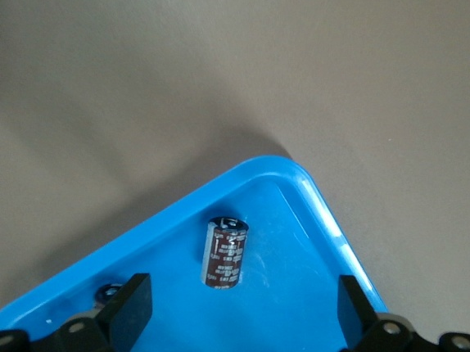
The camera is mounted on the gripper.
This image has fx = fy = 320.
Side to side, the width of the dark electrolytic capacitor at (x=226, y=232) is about 27 mm.
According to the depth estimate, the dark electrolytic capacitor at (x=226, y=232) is 222 mm from the camera.
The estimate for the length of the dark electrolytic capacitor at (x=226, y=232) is 51 mm.
